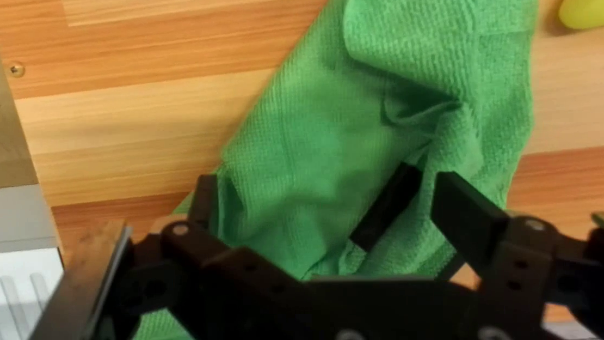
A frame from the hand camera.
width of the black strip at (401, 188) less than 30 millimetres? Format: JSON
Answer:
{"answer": true}
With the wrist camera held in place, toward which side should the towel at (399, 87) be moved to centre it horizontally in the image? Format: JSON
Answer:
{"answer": "left"}
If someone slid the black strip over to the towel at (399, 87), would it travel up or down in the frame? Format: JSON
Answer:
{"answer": "up"}
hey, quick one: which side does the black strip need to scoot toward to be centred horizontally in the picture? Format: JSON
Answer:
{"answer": "left"}
